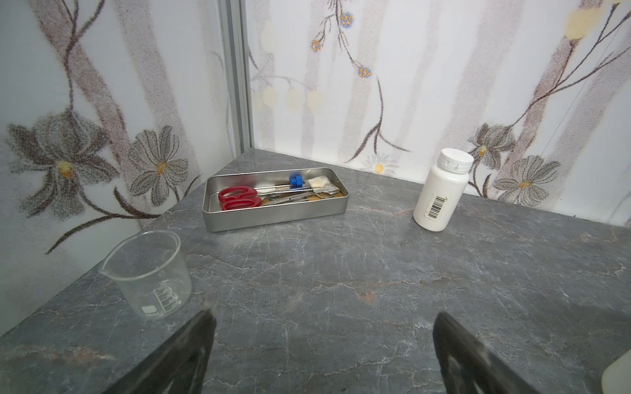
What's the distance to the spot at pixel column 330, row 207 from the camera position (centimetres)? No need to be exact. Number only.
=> 32
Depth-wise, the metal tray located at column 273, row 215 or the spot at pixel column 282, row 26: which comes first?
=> metal tray located at column 273, row 215
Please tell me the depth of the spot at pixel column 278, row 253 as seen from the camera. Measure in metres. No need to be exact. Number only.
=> 0.27
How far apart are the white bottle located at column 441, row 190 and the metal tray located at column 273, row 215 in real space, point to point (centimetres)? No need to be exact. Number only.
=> 23
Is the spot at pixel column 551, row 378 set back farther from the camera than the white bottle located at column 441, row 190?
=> no
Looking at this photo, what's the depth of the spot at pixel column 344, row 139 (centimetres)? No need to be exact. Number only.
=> 48
